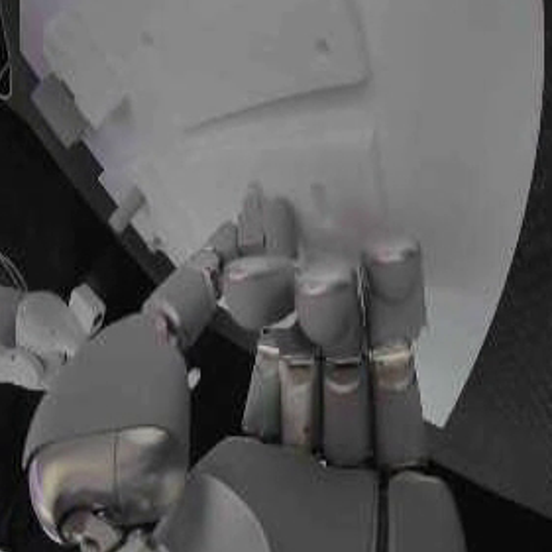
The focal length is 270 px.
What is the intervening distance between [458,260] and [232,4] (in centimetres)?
11.2

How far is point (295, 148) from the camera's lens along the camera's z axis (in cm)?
10.0

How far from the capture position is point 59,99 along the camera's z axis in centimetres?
16.8

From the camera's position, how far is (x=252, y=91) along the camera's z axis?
91mm

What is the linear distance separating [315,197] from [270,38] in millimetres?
54

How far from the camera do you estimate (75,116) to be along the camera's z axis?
7.24 inches

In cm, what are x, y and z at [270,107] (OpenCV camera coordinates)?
(-0.1, -5.5, 10.2)

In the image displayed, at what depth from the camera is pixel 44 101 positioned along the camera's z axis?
161mm

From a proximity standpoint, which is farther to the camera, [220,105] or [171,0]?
[220,105]

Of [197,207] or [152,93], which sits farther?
[197,207]

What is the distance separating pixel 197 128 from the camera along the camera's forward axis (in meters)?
0.134

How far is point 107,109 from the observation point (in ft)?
0.470

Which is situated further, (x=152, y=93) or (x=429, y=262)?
(x=152, y=93)

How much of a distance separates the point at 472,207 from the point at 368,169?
0.128 feet

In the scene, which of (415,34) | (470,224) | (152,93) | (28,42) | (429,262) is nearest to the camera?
(415,34)

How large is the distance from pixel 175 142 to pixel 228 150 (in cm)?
5.2

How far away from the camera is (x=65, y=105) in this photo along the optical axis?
0.173m

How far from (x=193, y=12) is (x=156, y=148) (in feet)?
0.357

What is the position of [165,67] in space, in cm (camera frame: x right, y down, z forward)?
(-4.9, -7.9, 10.4)

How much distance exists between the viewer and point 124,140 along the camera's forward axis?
0.191m

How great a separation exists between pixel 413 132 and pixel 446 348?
0.348 feet

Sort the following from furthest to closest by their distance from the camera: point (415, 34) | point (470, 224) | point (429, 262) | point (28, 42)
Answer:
point (28, 42) > point (429, 262) > point (470, 224) > point (415, 34)

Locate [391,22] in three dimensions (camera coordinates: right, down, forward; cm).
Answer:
(3.4, -5.5, 5.9)
